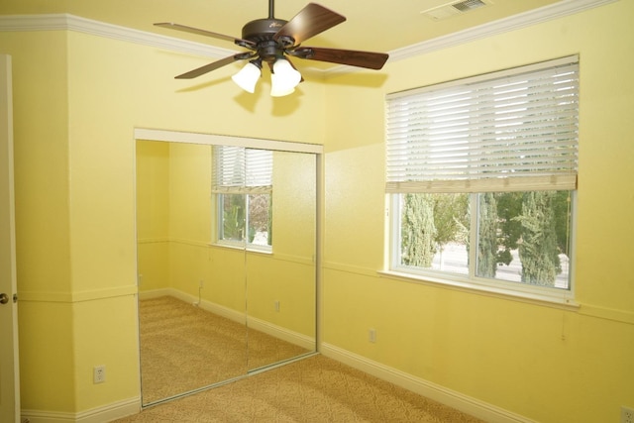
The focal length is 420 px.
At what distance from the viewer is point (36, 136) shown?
2.71 meters

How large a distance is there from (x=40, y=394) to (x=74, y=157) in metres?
1.59

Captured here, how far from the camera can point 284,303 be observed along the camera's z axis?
398 centimetres

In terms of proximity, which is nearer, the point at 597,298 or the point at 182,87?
the point at 597,298

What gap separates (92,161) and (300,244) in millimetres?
1926

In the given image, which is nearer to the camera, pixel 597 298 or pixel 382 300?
pixel 597 298

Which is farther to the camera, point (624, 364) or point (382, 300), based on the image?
point (382, 300)

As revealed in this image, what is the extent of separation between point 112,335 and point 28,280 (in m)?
0.64

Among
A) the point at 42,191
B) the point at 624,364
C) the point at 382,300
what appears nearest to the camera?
the point at 624,364

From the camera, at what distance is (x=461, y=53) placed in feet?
9.77

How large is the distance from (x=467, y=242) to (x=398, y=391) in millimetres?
1302

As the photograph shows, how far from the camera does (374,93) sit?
11.6ft

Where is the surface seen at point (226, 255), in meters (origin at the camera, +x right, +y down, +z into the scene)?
(-0.77, 0.37, 3.57)

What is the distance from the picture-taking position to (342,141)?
3.86 meters

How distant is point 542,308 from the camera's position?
8.52 ft

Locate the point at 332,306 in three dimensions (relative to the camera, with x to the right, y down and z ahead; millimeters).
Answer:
(147, 908, 3994)

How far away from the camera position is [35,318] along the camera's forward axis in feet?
9.04

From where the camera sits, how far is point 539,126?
262 centimetres

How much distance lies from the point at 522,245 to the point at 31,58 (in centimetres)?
343

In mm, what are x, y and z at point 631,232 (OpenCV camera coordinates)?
(1693, 112, 2252)

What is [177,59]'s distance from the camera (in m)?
3.11

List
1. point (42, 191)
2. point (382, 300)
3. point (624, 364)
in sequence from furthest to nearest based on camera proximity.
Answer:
point (382, 300), point (42, 191), point (624, 364)

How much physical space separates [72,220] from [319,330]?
240 cm
